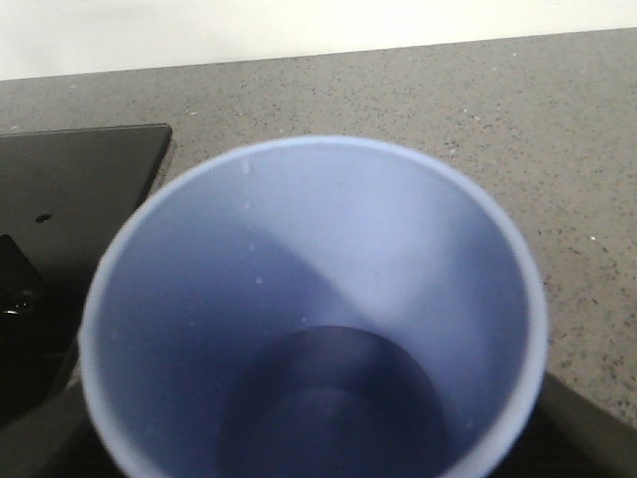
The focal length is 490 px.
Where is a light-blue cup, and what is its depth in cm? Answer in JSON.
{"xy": [318, 278], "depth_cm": 11.8}
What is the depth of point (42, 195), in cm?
29.4
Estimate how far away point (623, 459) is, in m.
0.061
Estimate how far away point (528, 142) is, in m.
0.299
